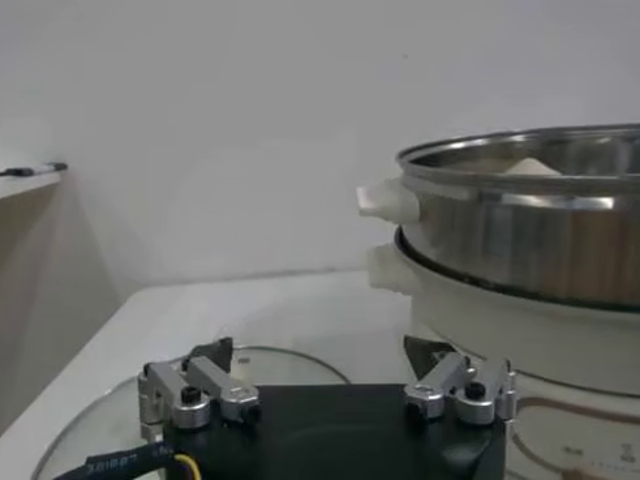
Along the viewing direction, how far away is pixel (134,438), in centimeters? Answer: Its depth is about 37.2 centimeters.
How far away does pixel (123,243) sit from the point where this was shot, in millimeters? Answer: Looks like 709 millimeters.
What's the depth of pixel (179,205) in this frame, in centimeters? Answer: 69.1 centimeters or so.
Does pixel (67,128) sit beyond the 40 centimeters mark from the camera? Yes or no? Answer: yes
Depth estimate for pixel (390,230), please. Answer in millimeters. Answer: It's 709 millimeters away.
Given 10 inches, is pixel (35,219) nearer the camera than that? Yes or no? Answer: no
